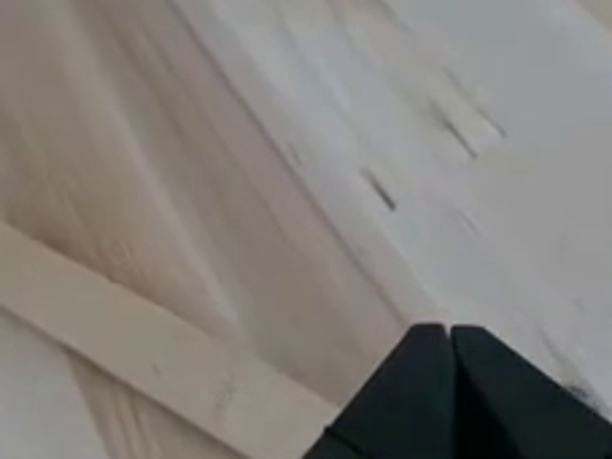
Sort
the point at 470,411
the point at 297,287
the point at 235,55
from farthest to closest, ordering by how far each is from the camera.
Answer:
the point at 235,55
the point at 297,287
the point at 470,411

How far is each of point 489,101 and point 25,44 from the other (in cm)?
16.0

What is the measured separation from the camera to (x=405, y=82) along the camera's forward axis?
25.5 cm

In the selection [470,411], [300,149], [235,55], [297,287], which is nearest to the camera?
[470,411]

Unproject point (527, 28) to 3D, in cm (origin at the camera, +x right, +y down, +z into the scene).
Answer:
(6.5, -5.9, 25.3)

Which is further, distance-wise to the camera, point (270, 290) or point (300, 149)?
point (300, 149)

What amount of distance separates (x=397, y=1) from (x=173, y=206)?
0.09 meters

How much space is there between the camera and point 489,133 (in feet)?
0.78

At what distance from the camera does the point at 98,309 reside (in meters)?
0.24

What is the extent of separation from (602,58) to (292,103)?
0.09m

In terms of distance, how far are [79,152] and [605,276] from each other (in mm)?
159

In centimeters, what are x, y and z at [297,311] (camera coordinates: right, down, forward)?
(-0.2, 2.1, 22.7)

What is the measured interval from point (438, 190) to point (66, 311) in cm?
10.6

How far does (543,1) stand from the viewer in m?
0.26

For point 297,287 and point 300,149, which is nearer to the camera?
point 297,287

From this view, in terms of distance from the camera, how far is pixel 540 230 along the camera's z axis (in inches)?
8.68

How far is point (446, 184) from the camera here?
234 millimetres

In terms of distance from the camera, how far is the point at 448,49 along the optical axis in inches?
10.12

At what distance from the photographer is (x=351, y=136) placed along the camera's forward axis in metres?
0.25

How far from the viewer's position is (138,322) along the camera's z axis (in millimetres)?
237

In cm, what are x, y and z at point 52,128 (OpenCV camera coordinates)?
(-7.9, -3.2, 28.1)

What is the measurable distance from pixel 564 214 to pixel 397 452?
0.16 metres

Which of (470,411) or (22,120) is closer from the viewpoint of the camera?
(470,411)
